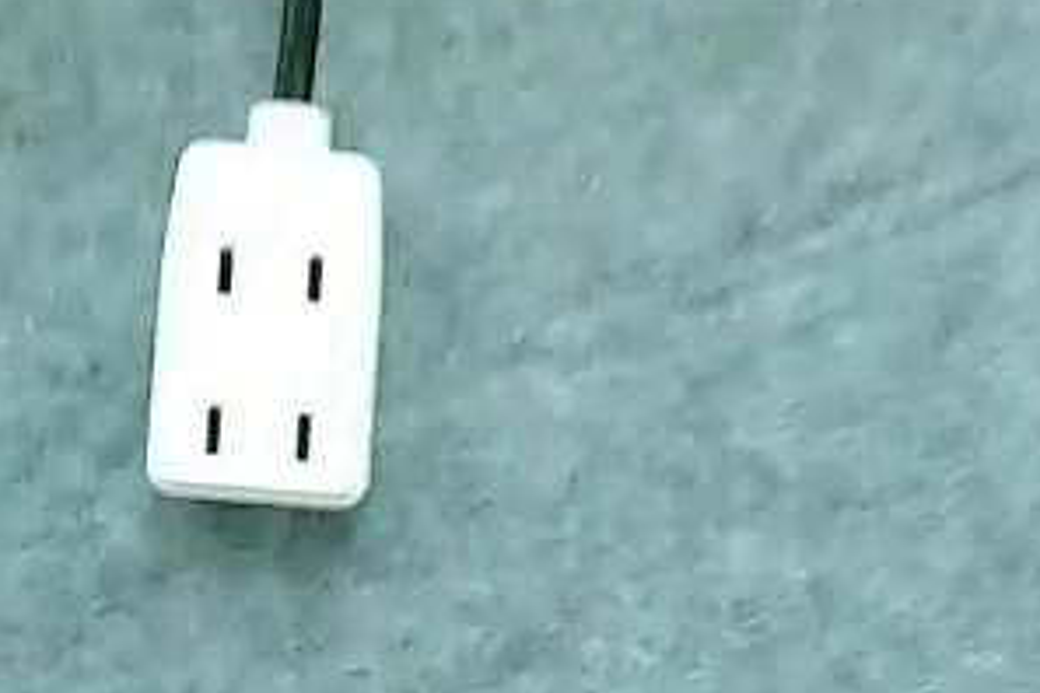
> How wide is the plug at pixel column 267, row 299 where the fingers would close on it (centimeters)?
Looks like 3.0 cm.
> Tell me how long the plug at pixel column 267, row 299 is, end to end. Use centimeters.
Roughly 5.7 cm.
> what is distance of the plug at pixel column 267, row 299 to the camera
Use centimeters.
It's roughly 21.6 cm from the lens.
